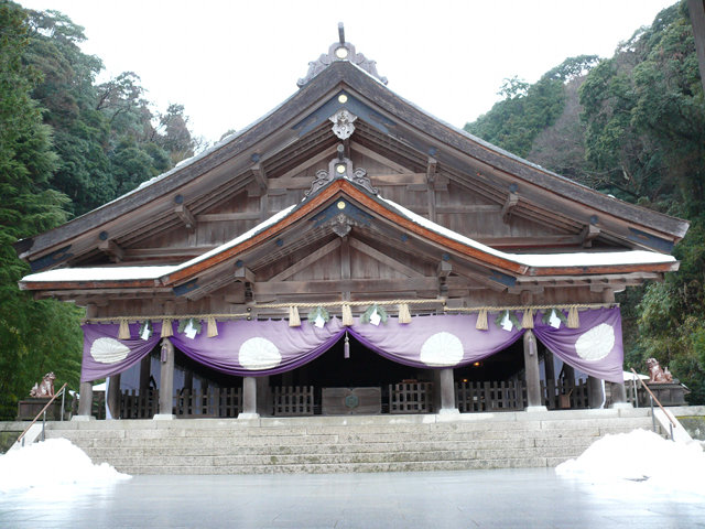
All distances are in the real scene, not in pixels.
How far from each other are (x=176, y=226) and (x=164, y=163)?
33.5 metres

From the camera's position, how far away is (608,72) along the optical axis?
33.0 m

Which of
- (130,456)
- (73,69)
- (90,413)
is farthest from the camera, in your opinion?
(73,69)

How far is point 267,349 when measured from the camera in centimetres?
1305

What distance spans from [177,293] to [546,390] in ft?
26.8

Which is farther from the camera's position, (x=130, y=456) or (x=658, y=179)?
(x=658, y=179)

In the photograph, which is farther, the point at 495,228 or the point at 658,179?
the point at 658,179

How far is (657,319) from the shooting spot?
2472 centimetres

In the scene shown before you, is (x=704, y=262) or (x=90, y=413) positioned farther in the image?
(x=704, y=262)

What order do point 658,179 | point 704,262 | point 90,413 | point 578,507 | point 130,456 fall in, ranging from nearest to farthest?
point 578,507
point 130,456
point 90,413
point 704,262
point 658,179

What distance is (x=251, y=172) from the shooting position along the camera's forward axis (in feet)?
47.6

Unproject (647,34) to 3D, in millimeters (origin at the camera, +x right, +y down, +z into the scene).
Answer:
(18490, -14412, 39562)

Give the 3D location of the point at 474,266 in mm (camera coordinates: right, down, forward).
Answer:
(2427, 33, 12570)

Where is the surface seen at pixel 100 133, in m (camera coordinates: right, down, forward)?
(-16.24, -8.42, 40.69)

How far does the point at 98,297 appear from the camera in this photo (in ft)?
43.5

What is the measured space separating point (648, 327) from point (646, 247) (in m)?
13.8

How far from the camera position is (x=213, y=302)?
43.7 feet

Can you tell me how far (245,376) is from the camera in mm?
13008

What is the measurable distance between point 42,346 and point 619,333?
16.5 m

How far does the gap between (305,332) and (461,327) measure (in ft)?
10.6

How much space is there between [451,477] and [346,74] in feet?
30.0

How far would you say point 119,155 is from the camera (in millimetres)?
41750

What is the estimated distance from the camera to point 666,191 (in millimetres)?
33844
